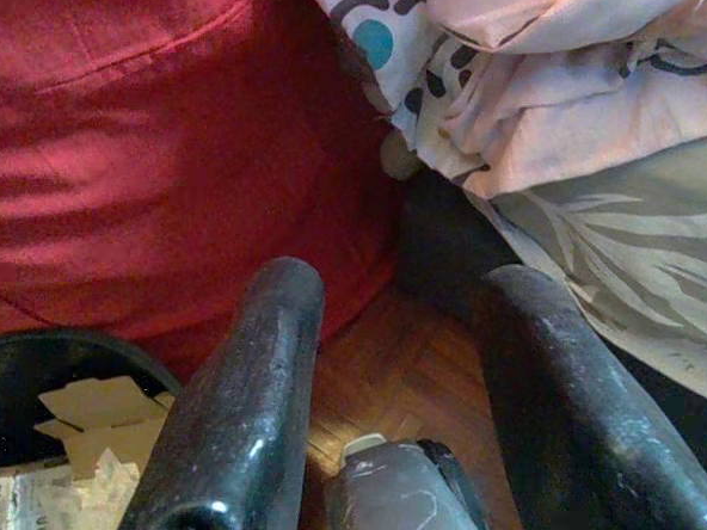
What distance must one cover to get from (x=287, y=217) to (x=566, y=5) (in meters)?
0.28

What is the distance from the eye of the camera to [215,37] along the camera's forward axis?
0.853 ft

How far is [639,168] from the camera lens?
26.5 centimetres

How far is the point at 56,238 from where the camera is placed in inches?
10.63

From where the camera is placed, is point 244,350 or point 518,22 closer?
point 244,350

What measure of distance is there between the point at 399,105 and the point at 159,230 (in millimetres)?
177

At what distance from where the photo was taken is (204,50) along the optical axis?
10.22 inches

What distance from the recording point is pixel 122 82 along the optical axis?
0.23m

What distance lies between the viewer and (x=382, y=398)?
1.927 feet

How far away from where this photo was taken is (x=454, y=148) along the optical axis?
31.6 centimetres

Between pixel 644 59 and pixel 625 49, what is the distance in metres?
0.01

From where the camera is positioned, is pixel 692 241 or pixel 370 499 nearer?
pixel 370 499

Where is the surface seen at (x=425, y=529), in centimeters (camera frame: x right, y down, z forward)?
(3.0, 11.1, 19.8)

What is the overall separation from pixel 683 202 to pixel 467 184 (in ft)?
0.40

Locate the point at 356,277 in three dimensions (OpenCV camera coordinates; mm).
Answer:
(2, 15, 562)

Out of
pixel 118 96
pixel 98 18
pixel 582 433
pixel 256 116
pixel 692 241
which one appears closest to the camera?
pixel 582 433

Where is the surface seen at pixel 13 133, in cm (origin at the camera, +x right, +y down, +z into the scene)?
(-15.2, -5.9, 21.3)

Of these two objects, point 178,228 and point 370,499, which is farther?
point 178,228

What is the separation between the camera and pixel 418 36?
254 mm

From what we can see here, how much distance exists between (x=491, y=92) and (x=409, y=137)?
82mm

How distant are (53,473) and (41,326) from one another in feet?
0.61

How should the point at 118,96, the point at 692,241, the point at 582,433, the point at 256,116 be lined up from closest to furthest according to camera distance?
the point at 582,433
the point at 118,96
the point at 692,241
the point at 256,116

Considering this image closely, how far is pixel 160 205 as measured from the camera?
1.014 feet
